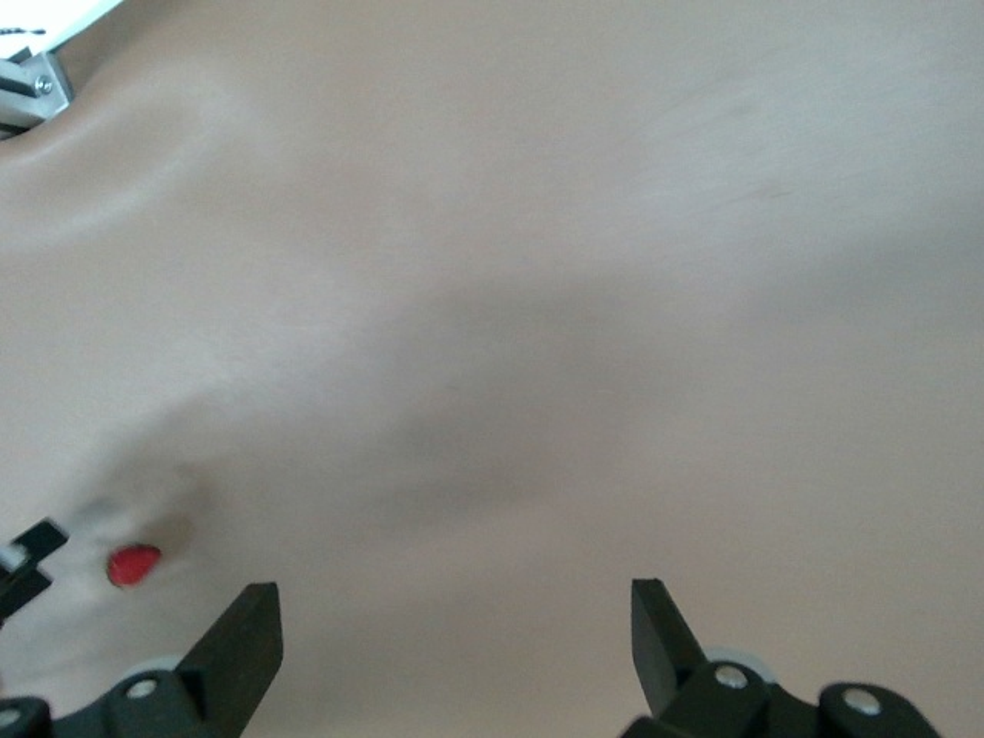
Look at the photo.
Please report the distance between the fingertips and the berry.
[1] 21.7 cm
[2] 5.5 cm
[3] 43.3 cm
[4] 10.9 cm
3
